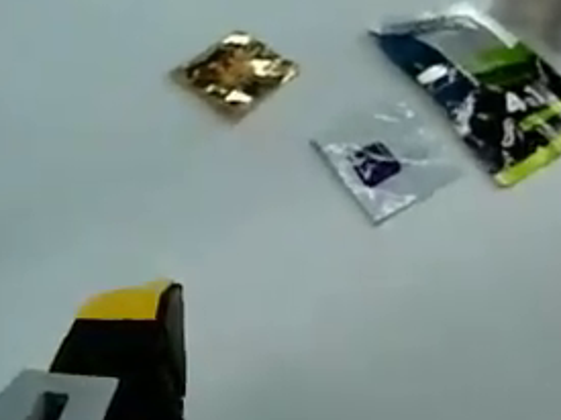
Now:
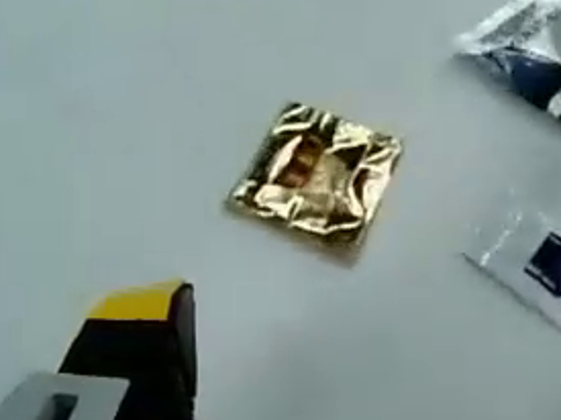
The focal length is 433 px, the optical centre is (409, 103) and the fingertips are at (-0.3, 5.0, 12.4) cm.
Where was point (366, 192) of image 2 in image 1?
[262, 85]
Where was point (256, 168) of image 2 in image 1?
[198, 60]
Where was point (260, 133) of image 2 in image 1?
[209, 42]
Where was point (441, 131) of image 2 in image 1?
[334, 70]
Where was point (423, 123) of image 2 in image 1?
[323, 63]
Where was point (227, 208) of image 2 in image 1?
[168, 76]
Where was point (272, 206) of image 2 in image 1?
[198, 80]
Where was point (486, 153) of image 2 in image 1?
[358, 90]
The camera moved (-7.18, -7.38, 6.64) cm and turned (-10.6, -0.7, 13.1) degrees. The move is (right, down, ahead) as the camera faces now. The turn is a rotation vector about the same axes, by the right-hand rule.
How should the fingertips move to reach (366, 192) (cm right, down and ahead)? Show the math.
Same point in image 1: (262, 85)
Lens distortion: small
With the camera's turn undone = (262, 85) rotated by (10.6, 0.7, -13.1) degrees = (256, 38)
Disparity in y = 38 − 192 = -154 px
Pixels from centre = 38 − 103 = -65 px
Depth = (focal length × move down − pixels from centre × move ahead) / disparity = (433 × (-7.38) − (-65) × 6.64) / (-154) = (-3195.54 − (-431.6)) / (-154) = -2763.94 / (-154) = 17.9 cm
Right of the camera = (x − centre x) × depth / focal length = (366 − 409) × 17.9 / 433 = -1.8 cm
Down from the camera = (y − centre y) × depth / focal length = (192 − 103) × 17.9 / 433 = 3.7 cm
From the fingertips = (right, down, depth) − fingertips = (-1.8, 3.7, 17.9) − (-0.3, 5.0, 12.4) = (-1.5, -1.3, 5.5) cm
Would the fingertips close on that exact spot? no
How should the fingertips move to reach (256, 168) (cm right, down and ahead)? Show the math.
Same point in image 1: (198, 60)
Lens distortion: large, but it mostly cancels out here
With the camera's turn undone = (198, 60) rotated by (10.6, 0.7, -13.1) degrees = (186, 28)
Disparity in y = 28 − 168 = -140 px
Pixels from centre = 28 − 103 = -75 px
Depth = (focal length × move down − pixels from centre × move ahead) / disparity = (433 × (-7.38) − (-75) × 6.64) / (-140) = (-3195.54 − (-498)) / (-140) = -2697.54 / (-140) = 19.3 cm
Right of the camera ≈ -7.2 cm
Down from the camera ≈ 3.1 cm
From the fingertips = (right, down, depth) − fingertips = (-7.2, 3.1, 19.3) − (-0.3, 5.0, 12.4) = (-6.9, -1.9, 6.9) cm
Would the fingertips close on that exact spot? no
